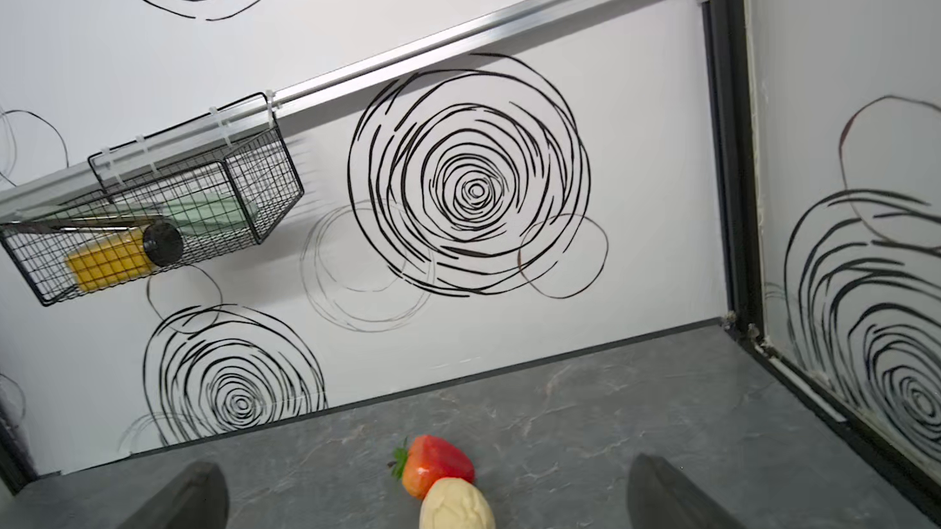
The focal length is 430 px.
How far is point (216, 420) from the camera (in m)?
0.730
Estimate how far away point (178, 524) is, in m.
0.077
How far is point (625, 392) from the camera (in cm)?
50.7
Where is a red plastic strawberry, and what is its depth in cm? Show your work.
Position in the image: (433, 461)
Edges: (393, 476), (464, 454)
Apparent span = sqrt((464 - 393)^2 + (476 - 454)^2) = 74 px
Real span ≈ 7.8 cm
Depth = focal length * real span / apparent span = 430 * 7.8 / 74 = 45.3 cm
